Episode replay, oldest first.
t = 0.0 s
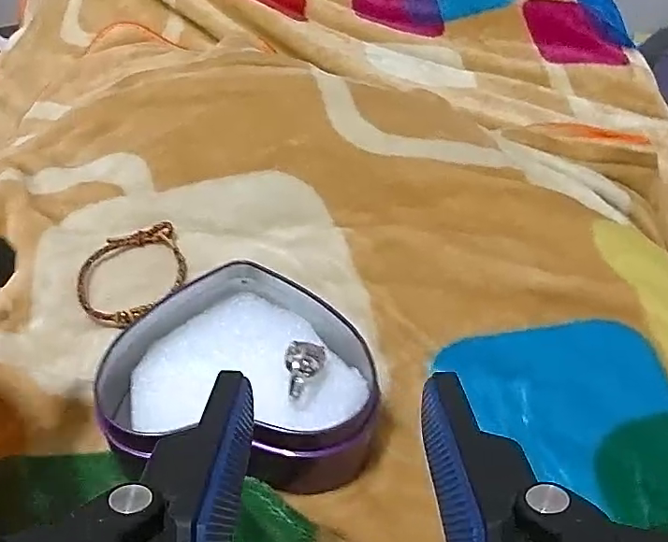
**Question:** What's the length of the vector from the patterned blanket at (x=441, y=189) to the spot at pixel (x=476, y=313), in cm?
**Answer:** 8.9cm

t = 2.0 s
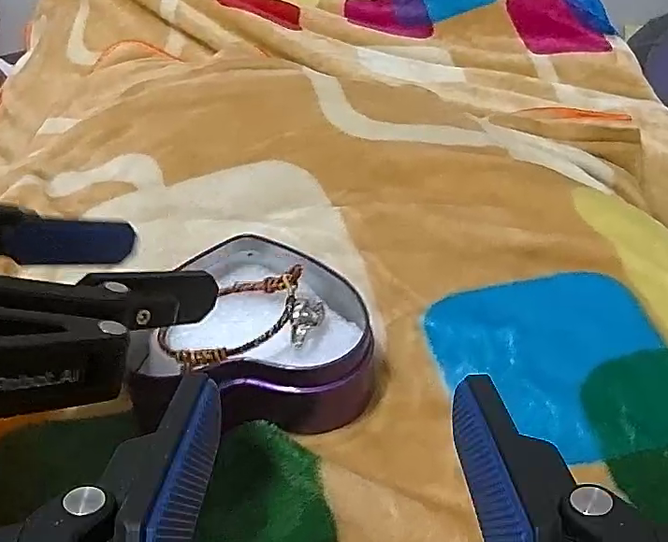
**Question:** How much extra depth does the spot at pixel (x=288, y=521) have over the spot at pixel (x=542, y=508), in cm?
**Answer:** 10.9cm

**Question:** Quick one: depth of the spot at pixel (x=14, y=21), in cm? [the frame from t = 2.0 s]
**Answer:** 149.4cm

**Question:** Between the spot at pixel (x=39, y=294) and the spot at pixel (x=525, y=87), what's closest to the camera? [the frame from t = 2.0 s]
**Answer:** the spot at pixel (x=39, y=294)

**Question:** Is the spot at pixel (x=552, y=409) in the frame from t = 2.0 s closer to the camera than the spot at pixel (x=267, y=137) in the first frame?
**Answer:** yes

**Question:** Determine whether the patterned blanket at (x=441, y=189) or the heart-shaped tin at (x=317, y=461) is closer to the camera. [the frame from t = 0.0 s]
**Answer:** the heart-shaped tin

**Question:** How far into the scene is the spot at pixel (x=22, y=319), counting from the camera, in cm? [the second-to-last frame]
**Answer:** 26.2cm

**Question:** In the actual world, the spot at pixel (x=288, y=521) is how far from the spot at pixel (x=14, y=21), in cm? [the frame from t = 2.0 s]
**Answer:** 185.5cm

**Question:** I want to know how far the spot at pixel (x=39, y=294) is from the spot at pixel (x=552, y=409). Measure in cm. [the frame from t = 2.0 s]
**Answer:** 18.2cm

